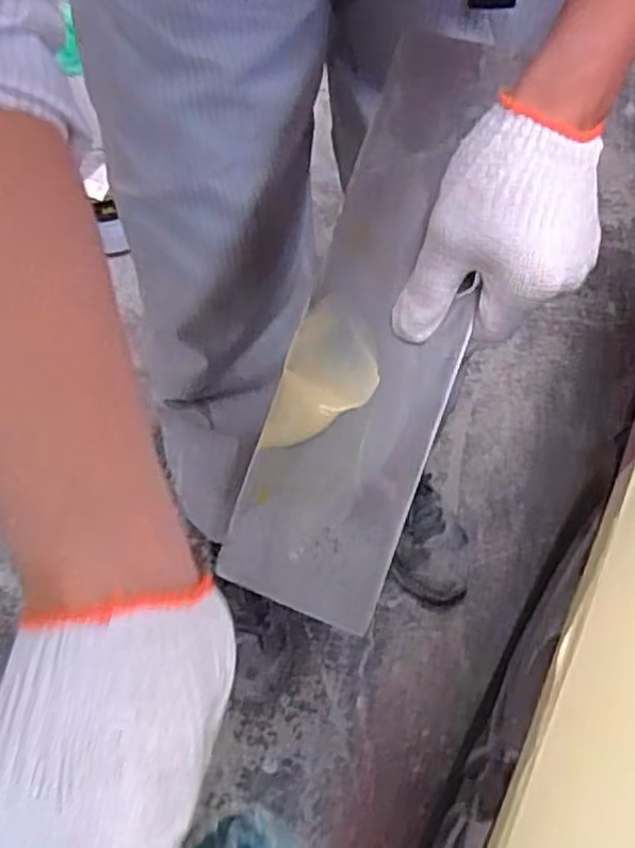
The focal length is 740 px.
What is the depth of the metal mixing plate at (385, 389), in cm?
43.1
